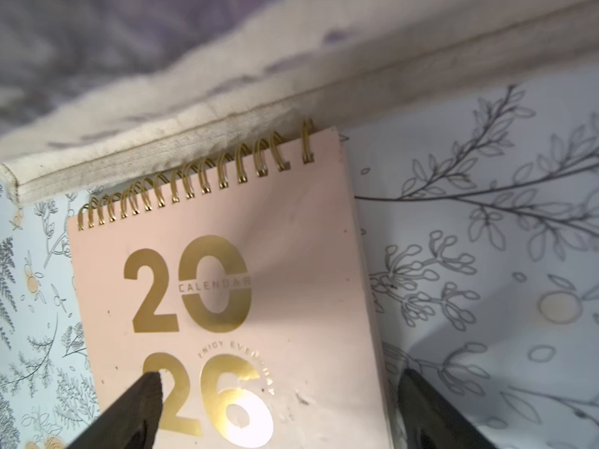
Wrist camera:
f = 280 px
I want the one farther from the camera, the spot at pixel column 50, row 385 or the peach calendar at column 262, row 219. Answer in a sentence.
Looking at the spot at pixel column 50, row 385 and the peach calendar at column 262, row 219, the one further back is the spot at pixel column 50, row 385.

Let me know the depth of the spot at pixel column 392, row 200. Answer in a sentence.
The depth of the spot at pixel column 392, row 200 is 9.7 cm.

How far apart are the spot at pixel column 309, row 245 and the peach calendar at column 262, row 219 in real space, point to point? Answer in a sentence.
As the crow flies, the spot at pixel column 309, row 245 to the peach calendar at column 262, row 219 is 1.9 cm.

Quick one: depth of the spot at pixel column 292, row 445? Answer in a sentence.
The estimated depth of the spot at pixel column 292, row 445 from the camera is 10.3 cm.

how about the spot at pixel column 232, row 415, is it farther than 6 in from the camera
nope

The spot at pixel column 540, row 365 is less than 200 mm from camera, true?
yep

